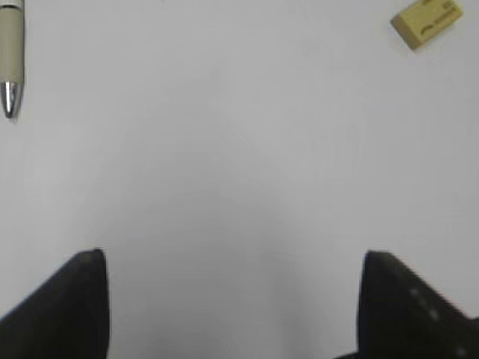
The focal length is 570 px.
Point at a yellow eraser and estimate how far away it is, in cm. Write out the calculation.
Position in the image: (436, 11)
Edges: (416, 1), (438, 33)
Apparent size = √((438 - 416)² + (33 - 1)²) = 39 px
Actual size ≈ 2.1 cm
Distance = focal length · actual size / apparent size = 570 · 2.1 / 39 = 30.7 cm
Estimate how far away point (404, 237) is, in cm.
29.5
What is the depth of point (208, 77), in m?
0.297
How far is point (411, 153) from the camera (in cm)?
30.6
